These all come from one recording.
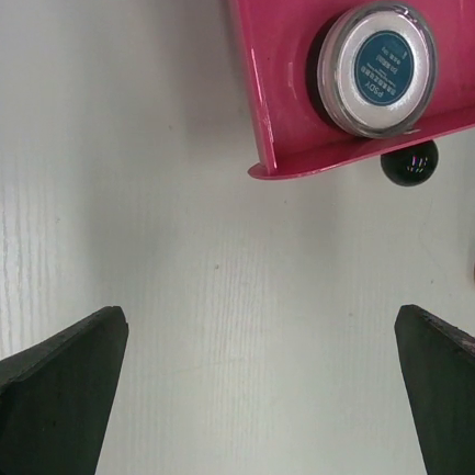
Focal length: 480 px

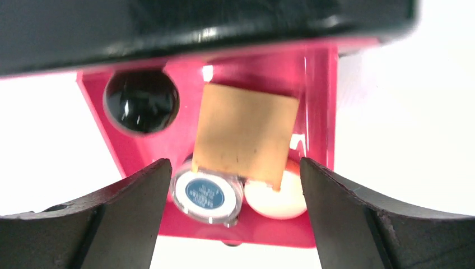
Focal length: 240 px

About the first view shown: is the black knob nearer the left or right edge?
Right
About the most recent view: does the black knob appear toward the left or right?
Left
